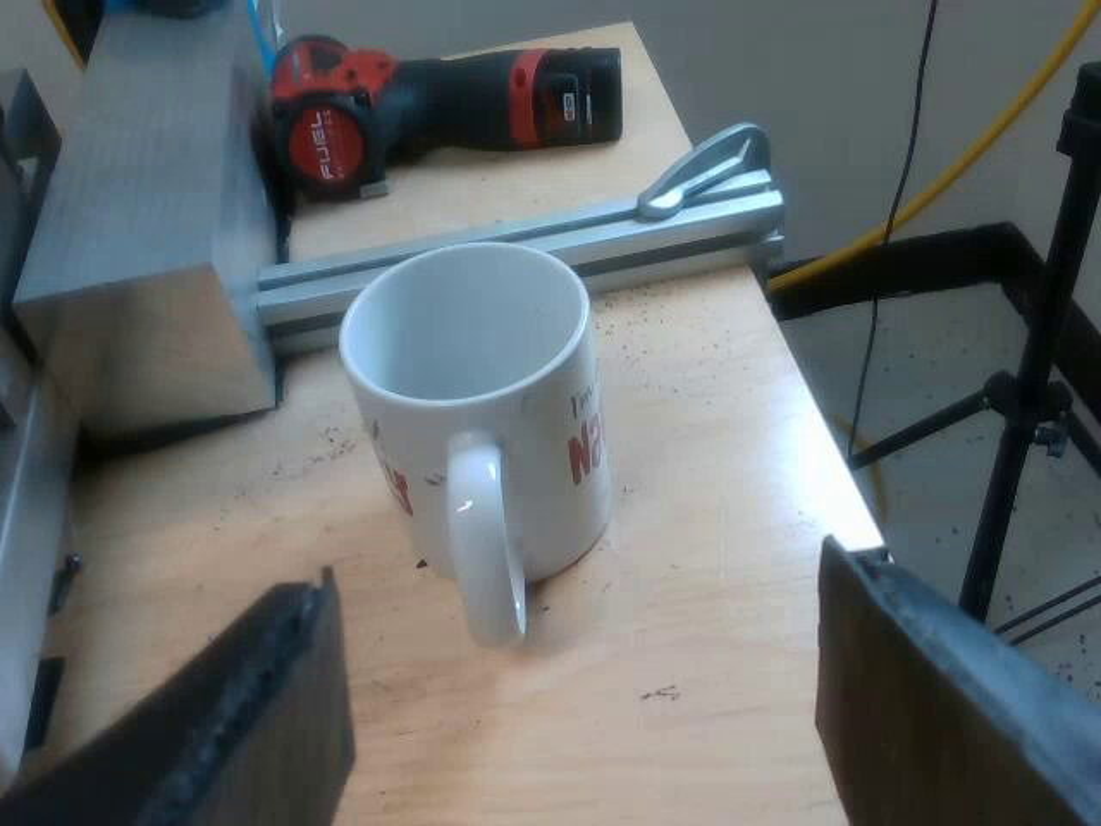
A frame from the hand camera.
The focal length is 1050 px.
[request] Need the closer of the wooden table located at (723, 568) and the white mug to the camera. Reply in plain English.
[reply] It's the white mug.
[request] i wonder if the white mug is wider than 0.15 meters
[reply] Nope.
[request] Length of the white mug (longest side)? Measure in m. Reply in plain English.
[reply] Roughly 0.121 meters at its longest.
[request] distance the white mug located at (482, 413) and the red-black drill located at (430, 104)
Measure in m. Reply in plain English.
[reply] My estimate is 0.309 meters.
